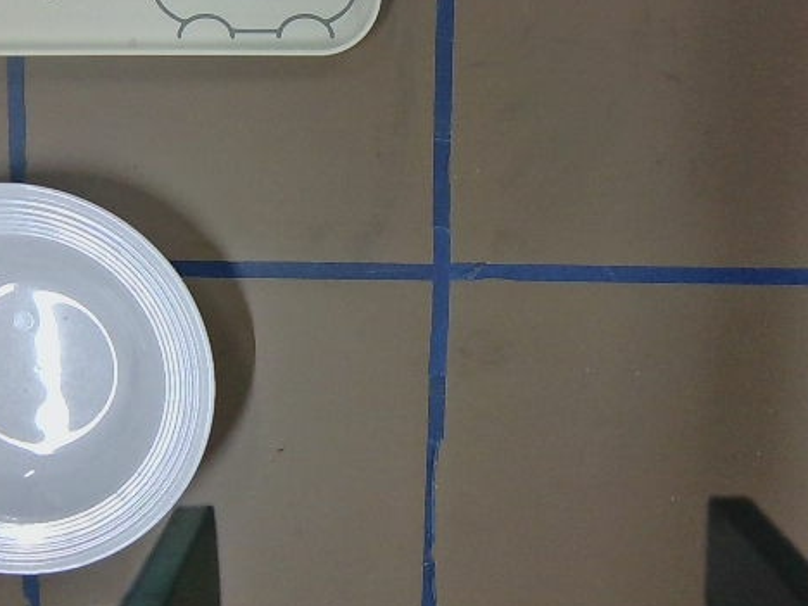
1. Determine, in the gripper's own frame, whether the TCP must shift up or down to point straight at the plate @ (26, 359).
Down
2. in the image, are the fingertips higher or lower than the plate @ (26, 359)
Lower
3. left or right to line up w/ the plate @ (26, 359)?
Left
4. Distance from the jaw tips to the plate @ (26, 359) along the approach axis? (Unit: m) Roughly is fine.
0.31 metres
